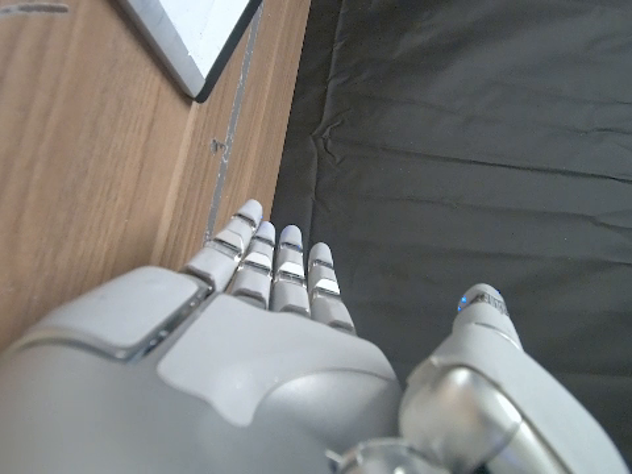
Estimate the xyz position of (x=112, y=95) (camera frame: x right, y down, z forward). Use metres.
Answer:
(-0.104, -0.067, 0.154)

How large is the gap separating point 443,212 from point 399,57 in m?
0.325

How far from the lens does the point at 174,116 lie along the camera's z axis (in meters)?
0.212

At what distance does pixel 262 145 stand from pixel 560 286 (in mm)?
605

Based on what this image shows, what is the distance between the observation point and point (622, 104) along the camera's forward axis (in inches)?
24.54

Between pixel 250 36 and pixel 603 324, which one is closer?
pixel 250 36

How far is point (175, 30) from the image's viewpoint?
180 mm

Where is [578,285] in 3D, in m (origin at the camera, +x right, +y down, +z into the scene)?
(0.512, 0.087, 0.557)

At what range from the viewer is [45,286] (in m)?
0.130

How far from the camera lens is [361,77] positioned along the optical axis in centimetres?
62.6

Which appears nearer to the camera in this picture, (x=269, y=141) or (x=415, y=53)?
(x=269, y=141)

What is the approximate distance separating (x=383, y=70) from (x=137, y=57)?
572 mm

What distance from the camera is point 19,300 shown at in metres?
0.119

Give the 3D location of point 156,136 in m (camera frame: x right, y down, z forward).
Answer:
(-0.103, -0.060, 0.194)

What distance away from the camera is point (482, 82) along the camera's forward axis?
0.630 metres

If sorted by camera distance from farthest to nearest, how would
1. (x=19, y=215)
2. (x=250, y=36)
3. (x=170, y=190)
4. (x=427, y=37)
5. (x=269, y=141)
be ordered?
1. (x=427, y=37)
2. (x=269, y=141)
3. (x=250, y=36)
4. (x=170, y=190)
5. (x=19, y=215)

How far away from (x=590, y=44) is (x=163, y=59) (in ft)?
2.906

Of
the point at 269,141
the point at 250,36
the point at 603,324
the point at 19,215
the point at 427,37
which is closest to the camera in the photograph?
the point at 19,215

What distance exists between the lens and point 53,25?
0.395 ft

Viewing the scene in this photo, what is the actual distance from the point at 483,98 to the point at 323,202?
1.325 feet

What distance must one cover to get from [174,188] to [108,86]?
0.268 ft

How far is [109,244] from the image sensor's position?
166 mm
